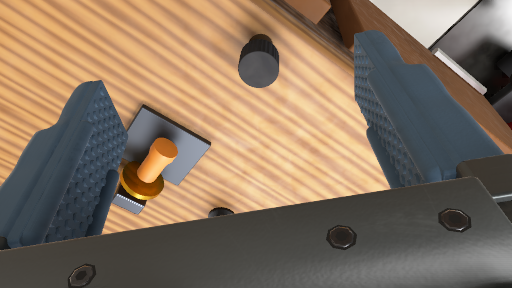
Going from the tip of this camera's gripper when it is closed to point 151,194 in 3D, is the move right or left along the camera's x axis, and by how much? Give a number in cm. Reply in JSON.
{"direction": "left", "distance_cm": 16.7}

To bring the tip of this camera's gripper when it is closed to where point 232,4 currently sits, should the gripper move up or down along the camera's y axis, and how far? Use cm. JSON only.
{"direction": "up", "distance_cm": 16.5}

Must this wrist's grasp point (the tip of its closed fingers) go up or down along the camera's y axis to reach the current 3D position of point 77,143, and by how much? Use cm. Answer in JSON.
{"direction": "down", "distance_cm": 2.2}

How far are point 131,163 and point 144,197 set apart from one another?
6.8cm

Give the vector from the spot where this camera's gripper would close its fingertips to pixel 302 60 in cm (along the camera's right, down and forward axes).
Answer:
(7.7, -10.0, 41.1)

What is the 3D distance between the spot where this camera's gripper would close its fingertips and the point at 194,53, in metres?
0.434

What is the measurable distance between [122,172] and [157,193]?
6.8 centimetres

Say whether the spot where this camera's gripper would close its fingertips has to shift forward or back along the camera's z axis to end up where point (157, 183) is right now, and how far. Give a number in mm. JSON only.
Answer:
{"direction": "forward", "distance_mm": 525}

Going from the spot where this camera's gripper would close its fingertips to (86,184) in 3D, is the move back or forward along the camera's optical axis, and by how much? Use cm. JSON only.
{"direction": "back", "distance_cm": 3.2}

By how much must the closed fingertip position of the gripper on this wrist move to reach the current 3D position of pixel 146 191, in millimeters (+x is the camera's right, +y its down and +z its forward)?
(-175, 102, 498)

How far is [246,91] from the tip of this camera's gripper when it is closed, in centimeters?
45.0

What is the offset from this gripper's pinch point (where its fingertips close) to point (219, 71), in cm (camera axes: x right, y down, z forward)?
(-4.6, -8.7, 42.8)

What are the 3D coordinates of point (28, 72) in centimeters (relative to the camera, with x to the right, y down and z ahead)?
(-35.0, -11.0, 59.5)

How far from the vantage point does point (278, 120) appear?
2.062 ft

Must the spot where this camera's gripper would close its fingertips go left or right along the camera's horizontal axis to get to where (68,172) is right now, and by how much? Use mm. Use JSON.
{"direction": "left", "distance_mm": 43}

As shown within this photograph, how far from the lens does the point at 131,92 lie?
0.609 meters

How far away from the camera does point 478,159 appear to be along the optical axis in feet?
0.264

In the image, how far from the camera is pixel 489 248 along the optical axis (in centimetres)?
5.6

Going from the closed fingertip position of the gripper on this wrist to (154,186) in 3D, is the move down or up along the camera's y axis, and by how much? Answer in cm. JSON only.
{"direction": "down", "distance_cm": 9.5}

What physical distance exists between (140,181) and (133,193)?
1.07 inches
